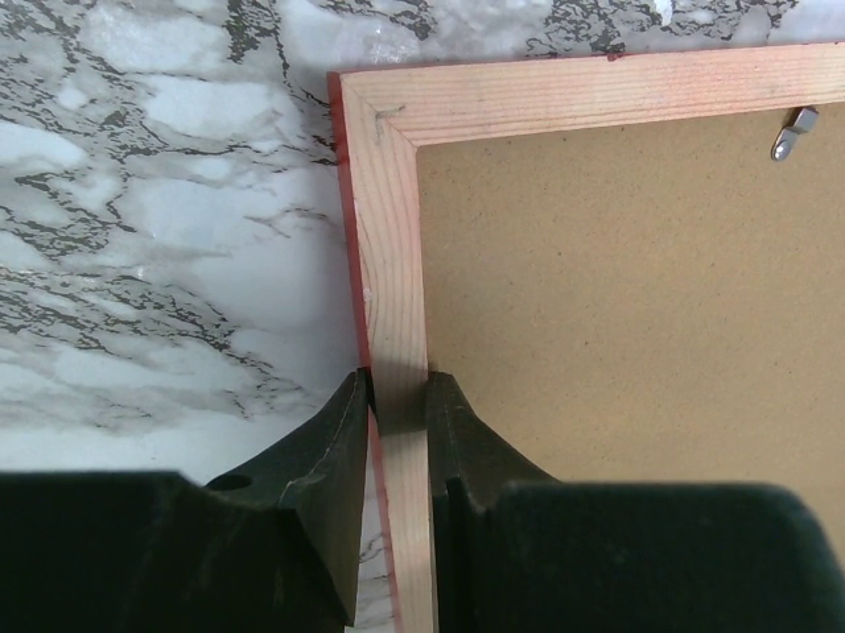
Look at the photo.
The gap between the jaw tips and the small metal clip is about 5.6 inches.
